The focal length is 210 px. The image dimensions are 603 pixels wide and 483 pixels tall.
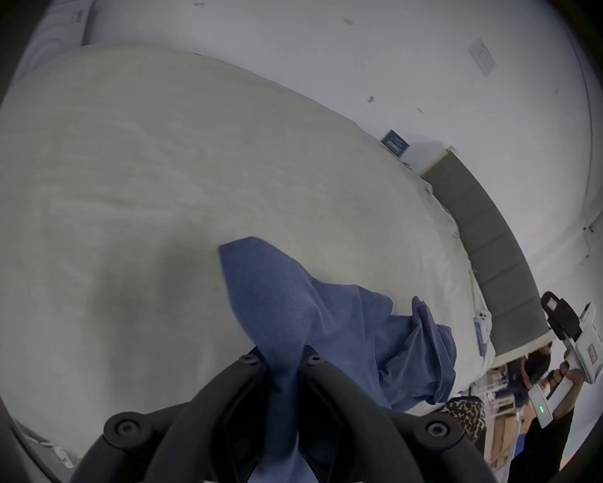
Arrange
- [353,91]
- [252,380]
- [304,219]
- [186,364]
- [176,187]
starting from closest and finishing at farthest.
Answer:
[252,380] < [186,364] < [176,187] < [304,219] < [353,91]

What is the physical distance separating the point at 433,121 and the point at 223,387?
58.10 inches

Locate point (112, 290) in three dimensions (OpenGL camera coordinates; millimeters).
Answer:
(-154, -38, -117)

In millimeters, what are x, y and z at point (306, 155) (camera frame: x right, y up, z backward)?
(12, 175, -401)

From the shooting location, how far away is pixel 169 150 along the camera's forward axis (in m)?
0.221

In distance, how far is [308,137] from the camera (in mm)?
468

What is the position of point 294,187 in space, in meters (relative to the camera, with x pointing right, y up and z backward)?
(-0.010, 0.084, -0.319)

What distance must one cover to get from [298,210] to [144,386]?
0.275 m

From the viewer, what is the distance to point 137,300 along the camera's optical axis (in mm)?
128

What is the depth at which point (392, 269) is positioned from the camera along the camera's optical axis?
1.209 ft

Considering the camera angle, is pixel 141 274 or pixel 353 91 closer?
pixel 141 274

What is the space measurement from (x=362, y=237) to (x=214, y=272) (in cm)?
26.4

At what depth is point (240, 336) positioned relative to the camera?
0.164 m

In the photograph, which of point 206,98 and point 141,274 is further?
point 206,98

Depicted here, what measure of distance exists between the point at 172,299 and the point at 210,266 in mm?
49

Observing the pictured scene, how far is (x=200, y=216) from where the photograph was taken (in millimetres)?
202

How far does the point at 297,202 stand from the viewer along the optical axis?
11.99 inches

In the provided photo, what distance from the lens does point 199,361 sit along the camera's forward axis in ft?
0.437

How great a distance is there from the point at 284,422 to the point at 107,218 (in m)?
0.222

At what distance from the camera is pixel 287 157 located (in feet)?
1.178

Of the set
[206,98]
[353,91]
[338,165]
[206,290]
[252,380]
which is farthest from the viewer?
[353,91]

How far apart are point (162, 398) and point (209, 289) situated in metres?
0.105

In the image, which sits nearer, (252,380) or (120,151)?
(252,380)
